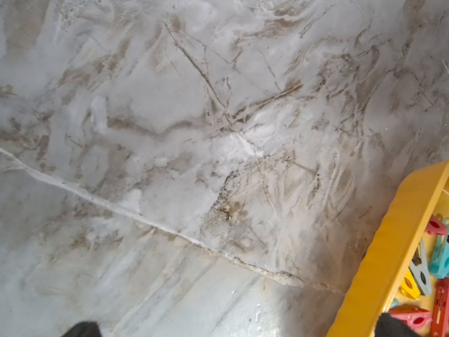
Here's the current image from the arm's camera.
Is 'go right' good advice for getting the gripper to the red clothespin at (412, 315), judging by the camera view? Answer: yes
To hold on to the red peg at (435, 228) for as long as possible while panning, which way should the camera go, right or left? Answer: right
